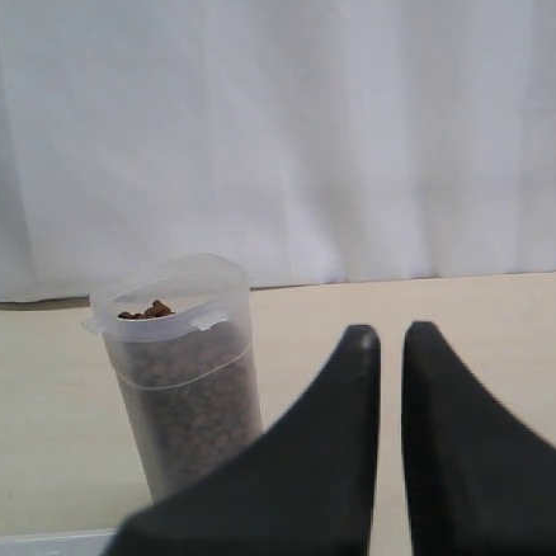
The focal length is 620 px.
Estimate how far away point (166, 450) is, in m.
0.369
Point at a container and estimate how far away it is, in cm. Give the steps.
Location: (183, 364)
Endpoints: (122, 395), (252, 345)
Size in the image = sqrt((252 - 122)^2 + (395 - 345)^2) = 139 px
Actual size ≈ 7.8 cm
Distance = focal length * actual size / size in the image = 620 * 7.8 / 139 = 34.8 cm
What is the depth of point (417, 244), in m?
0.747
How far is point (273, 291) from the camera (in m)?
0.755
